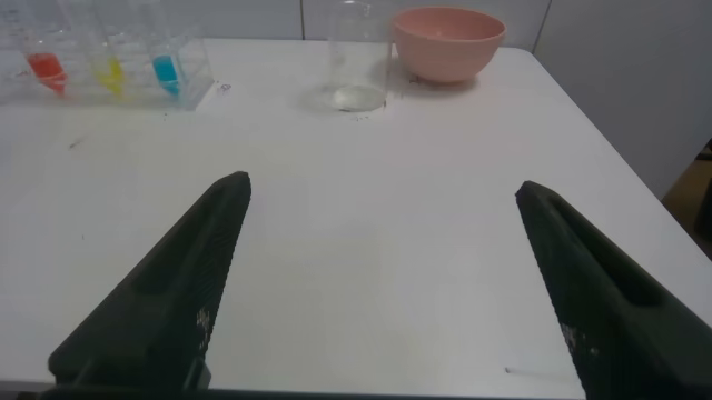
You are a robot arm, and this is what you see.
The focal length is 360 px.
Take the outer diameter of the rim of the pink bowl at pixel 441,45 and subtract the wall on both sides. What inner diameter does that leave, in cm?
About 14.1cm.
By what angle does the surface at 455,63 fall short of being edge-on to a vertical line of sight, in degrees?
About 19°.
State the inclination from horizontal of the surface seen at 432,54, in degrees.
About 72°.
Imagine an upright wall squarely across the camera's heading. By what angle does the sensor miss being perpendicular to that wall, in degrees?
About 48°.
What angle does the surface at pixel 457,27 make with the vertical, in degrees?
About 25°.
